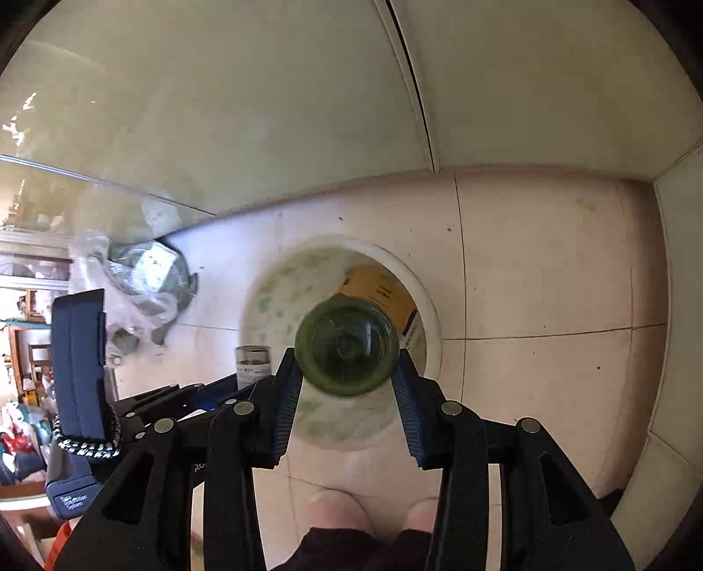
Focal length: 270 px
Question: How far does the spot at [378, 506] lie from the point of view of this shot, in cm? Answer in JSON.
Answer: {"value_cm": 30.4}

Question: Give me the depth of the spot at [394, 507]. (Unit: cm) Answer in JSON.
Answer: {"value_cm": 29.4}

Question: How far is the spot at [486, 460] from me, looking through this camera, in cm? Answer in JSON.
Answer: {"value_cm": 5.1}

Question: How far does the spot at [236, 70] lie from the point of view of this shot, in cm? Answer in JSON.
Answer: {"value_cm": 9.2}

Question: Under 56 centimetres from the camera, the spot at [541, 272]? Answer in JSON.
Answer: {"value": true}

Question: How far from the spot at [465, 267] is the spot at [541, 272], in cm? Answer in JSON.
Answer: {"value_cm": 8.9}

